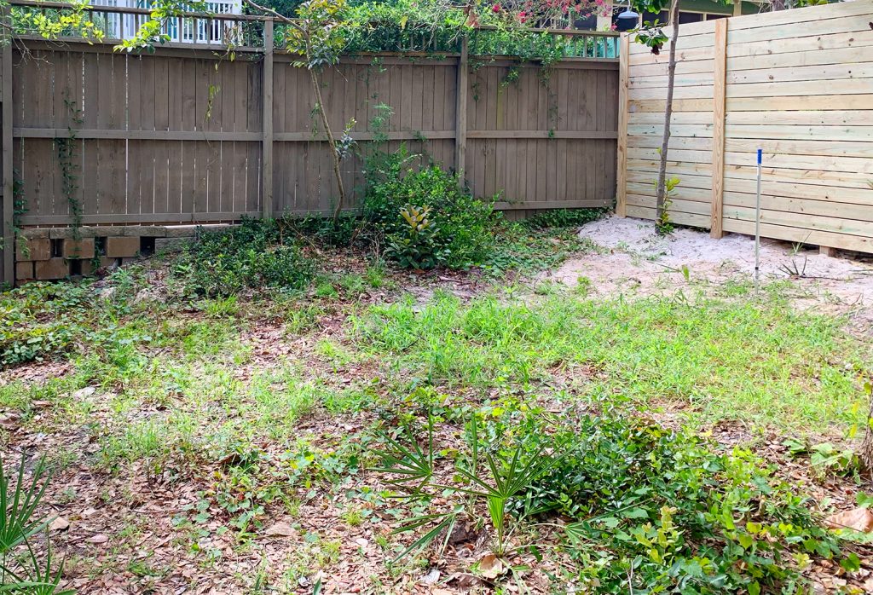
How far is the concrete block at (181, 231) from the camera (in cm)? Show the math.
Edges: (165, 227), (197, 226)
Physical size: about 31.8 cm
Size in the image = sqrt((197 - 165)^2 + (227 - 226)^2) = 32 px
Focal length: about 880 px
Depth = focal length * physical size / size in the image = 880 * 31.8 / 32 = 874.5 cm
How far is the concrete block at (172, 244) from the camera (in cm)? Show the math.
Edges: (155, 242), (192, 241)
Physical size: about 36.5 cm
Size in the image = sqrt((192 - 155)^2 + (242 - 241)^2) = 37 px
Depth = focal length * physical size / size in the image = 880 * 36.5 / 37 = 868.1 cm
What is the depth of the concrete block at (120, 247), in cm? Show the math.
Edges: (106, 247), (139, 247)
Physical size: about 32.0 cm
Size in the image = 139 - 106 = 33 px
Depth = focal length * physical size / size in the image = 880 * 32.0 / 33 = 853.3 cm
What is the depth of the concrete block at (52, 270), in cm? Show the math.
Edges: (35, 271), (68, 268)
Physical size: about 30.5 cm
Size in the image = sqrt((68 - 35)^2 + (271 - 268)^2) = 33 px
Depth = focal length * physical size / size in the image = 880 * 30.5 / 33 = 813.3 cm
